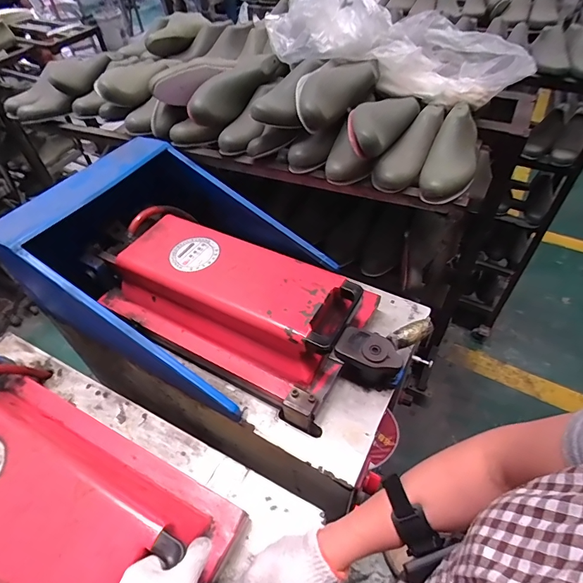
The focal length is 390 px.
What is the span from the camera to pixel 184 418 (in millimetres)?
824

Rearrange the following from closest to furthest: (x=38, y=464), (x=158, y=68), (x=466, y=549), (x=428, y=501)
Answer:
(x=466, y=549), (x=428, y=501), (x=38, y=464), (x=158, y=68)

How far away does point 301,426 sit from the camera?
64.3cm

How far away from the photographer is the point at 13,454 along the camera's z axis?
0.513 metres

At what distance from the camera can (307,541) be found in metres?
0.452

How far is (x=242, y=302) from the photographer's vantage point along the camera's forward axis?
0.672 meters

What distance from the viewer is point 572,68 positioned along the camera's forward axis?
0.989m

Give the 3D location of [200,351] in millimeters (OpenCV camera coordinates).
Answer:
(-166, 109, 712)

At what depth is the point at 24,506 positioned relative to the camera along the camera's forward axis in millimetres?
469

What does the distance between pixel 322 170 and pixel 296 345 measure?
0.394 m

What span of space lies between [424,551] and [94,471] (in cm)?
41.7

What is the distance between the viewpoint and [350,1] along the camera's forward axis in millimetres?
813

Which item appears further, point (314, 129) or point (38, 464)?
point (314, 129)

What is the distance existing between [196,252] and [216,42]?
2.543ft

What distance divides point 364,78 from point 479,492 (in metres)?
0.751

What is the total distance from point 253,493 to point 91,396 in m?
0.348

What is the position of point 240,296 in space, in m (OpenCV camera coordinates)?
(-0.089, 0.008, 0.681)

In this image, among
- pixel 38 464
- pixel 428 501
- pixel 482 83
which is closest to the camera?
pixel 428 501

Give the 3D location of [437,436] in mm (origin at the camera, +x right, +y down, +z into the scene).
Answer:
(556, 551, 1490)

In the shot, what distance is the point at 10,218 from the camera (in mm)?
697

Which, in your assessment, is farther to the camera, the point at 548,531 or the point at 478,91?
the point at 478,91

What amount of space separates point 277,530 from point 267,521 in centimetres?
1.8

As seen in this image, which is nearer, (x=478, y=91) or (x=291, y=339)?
(x=291, y=339)
